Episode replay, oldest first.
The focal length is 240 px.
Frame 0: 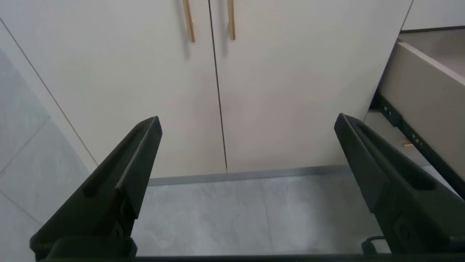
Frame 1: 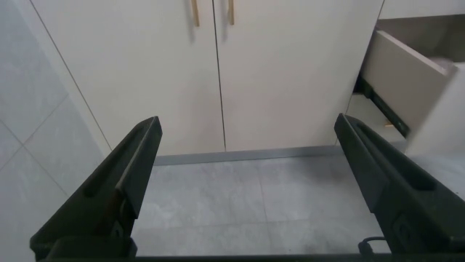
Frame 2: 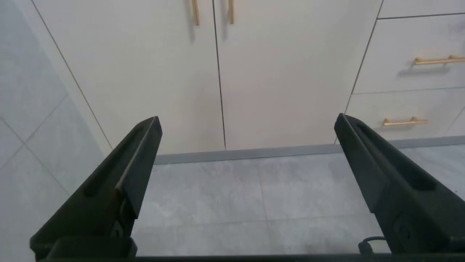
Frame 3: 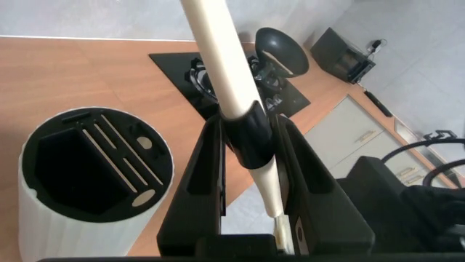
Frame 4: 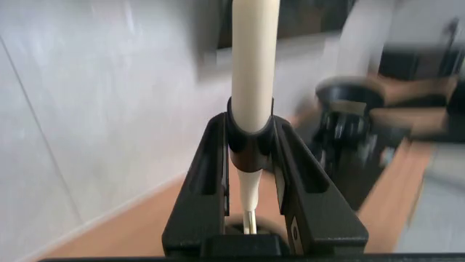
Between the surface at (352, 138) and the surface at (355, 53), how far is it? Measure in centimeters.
76.6 cm
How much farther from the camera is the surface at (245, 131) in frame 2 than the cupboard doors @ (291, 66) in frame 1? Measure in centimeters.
17.3 cm
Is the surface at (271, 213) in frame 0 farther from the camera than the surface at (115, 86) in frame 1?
yep
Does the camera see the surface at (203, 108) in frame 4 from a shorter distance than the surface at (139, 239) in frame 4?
nope
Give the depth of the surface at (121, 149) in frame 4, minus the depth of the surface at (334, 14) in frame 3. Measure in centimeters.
-85.0 cm
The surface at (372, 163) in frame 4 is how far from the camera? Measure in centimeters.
70.7 cm
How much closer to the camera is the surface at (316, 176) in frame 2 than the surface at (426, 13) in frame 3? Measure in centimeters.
37.5 cm
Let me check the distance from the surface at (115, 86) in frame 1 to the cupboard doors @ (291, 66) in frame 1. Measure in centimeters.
50.8 cm
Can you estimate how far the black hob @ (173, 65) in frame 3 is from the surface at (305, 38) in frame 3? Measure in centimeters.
103.9 cm
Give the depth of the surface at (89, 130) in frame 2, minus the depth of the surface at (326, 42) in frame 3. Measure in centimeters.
-69.8 cm
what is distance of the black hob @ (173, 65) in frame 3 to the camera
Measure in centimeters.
79.9 cm
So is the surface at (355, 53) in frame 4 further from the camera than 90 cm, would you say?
yep
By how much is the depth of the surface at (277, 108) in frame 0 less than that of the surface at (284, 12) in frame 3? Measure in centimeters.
46.3 cm
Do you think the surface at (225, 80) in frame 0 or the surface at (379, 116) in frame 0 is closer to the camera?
the surface at (225, 80) in frame 0
